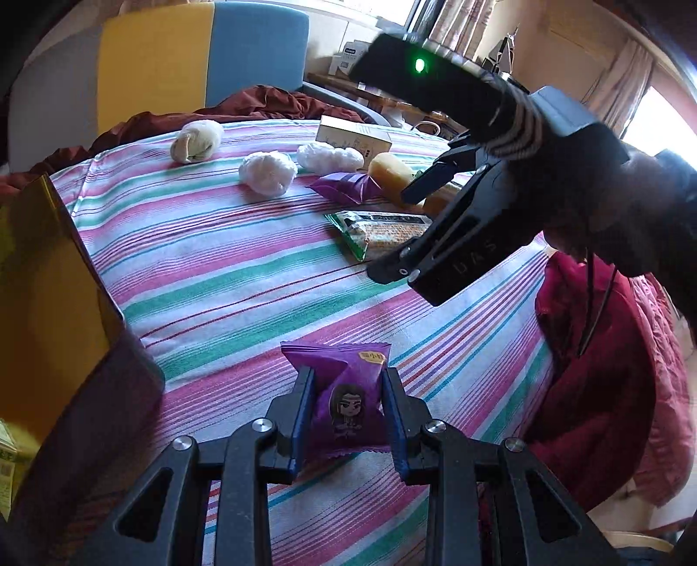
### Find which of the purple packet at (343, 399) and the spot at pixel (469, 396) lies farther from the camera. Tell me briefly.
The spot at pixel (469, 396) is further away.

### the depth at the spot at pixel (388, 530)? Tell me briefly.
98 mm, roughly.

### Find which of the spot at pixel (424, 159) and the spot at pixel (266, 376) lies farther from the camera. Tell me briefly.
The spot at pixel (424, 159) is the farther one.

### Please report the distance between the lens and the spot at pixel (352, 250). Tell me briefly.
That's 207 mm.

